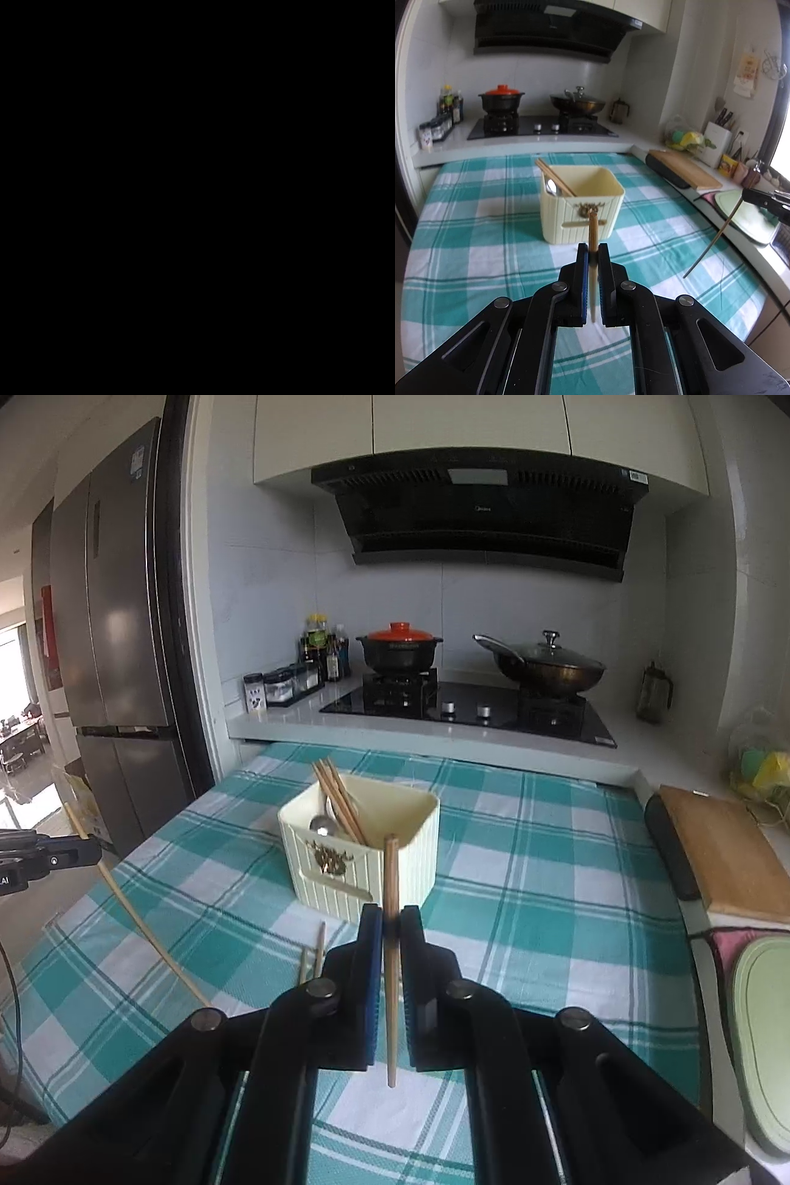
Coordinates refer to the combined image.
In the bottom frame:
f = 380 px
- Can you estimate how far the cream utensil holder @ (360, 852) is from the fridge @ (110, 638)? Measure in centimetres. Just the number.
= 119.7
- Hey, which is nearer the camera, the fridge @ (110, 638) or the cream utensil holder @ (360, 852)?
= cream utensil holder
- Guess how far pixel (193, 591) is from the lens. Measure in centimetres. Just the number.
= 73.2
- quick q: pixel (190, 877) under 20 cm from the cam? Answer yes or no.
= No.
